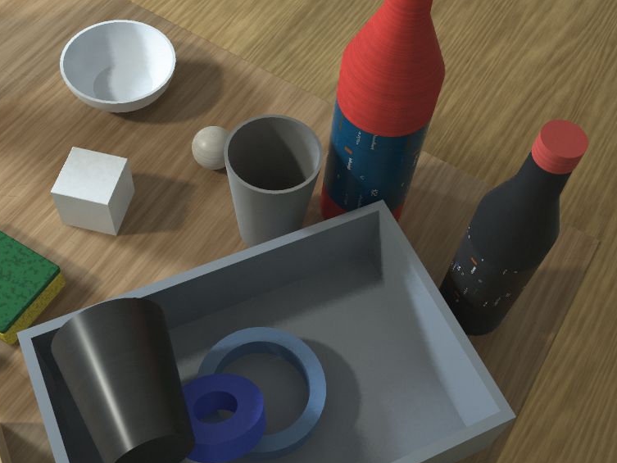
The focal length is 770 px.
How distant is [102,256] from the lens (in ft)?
2.198

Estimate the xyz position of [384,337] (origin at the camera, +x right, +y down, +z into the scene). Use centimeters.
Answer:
(6.4, 8.9, 64.6)

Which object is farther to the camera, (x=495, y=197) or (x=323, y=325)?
(x=323, y=325)

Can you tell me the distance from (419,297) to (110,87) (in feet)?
1.254

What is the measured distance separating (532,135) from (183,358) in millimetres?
1523

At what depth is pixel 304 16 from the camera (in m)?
2.113

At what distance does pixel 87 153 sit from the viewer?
0.665 m

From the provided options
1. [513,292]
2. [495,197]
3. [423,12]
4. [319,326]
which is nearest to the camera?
[423,12]

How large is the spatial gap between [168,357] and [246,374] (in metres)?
0.117

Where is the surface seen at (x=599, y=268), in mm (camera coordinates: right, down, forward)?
(663, 84, 1753)

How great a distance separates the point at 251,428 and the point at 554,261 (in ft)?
1.095

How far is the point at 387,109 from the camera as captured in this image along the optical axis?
0.545 metres

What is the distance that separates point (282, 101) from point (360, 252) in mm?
195

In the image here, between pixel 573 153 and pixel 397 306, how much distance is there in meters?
0.236

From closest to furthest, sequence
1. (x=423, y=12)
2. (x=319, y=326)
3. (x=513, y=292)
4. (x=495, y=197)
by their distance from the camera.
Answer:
(x=423, y=12) < (x=495, y=197) < (x=513, y=292) < (x=319, y=326)

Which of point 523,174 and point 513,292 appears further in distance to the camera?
point 513,292

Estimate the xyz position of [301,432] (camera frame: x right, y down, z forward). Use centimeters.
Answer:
(-0.6, 15.0, 57.4)

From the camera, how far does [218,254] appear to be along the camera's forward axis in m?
0.679

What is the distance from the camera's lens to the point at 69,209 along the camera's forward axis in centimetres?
66.0

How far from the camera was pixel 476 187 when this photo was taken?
0.739m

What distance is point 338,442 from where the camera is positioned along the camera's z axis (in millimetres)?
596

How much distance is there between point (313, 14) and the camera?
212.1cm

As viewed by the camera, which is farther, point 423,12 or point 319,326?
point 319,326
